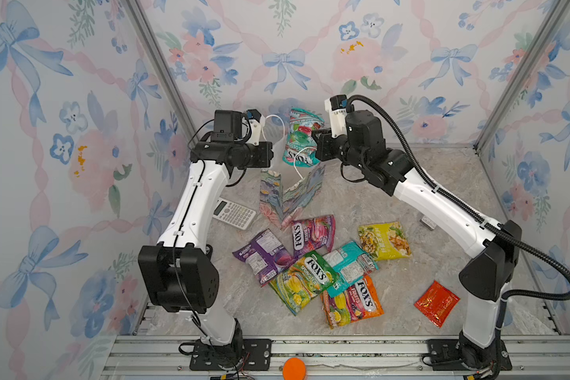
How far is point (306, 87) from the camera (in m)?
1.067
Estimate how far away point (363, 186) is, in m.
1.102
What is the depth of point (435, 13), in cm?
87.3
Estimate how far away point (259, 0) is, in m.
0.848
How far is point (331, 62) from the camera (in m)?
0.991
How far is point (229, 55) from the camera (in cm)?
97.0
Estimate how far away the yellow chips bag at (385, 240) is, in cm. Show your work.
Edges: (362, 244), (408, 236)
Actual span ≈ 15.1 cm
Span in pixels = √((408 - 362)² + (244 - 236)²) = 47 px
Focal length ≈ 290 px
Distance = focal length × actual span / span in pixels = 290 × 15.1 / 47 = 93.2 cm
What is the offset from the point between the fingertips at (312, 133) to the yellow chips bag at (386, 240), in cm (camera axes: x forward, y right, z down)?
18.0, 23.0, 31.7
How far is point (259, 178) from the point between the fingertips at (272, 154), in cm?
7.8
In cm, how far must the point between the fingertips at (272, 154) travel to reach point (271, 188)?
10.1
